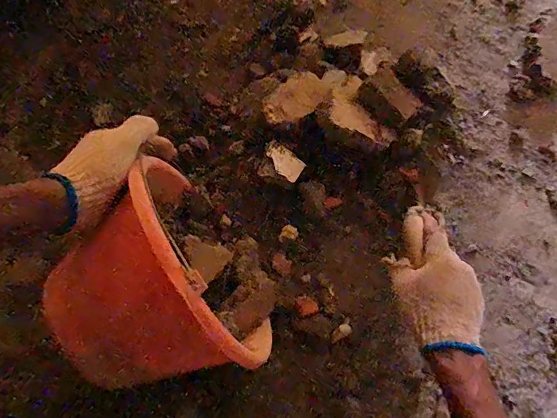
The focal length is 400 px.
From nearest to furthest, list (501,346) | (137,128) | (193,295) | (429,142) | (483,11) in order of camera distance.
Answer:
(193,295) < (137,128) < (501,346) < (429,142) < (483,11)

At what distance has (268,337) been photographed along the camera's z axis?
47.7 cm

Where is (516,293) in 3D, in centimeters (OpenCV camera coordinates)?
(33.9, 12.0, 56.1)

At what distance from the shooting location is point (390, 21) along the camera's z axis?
68.1cm

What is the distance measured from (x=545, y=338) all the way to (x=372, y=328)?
0.791 ft

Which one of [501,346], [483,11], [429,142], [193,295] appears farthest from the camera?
[483,11]

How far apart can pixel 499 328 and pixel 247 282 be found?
35.8cm

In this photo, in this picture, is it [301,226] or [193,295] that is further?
[301,226]

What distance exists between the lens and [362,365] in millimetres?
528

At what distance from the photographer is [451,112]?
0.630 m

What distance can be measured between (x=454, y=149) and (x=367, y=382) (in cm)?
37.0

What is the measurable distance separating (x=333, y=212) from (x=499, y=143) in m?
0.304

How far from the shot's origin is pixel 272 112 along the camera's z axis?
53.3 centimetres

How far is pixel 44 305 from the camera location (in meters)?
0.381

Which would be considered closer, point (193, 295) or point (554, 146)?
point (193, 295)

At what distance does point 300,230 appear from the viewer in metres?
0.557

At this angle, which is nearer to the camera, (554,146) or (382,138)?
(382,138)

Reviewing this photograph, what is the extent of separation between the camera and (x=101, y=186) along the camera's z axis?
367 mm

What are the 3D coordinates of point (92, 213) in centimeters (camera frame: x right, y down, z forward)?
(-17.4, 0.4, 37.5)

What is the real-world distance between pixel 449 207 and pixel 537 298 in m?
0.172

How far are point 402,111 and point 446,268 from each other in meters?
0.232

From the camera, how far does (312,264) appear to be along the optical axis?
0.554 meters

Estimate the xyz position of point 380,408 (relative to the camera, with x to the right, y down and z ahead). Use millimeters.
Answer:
(133, 261, 517)
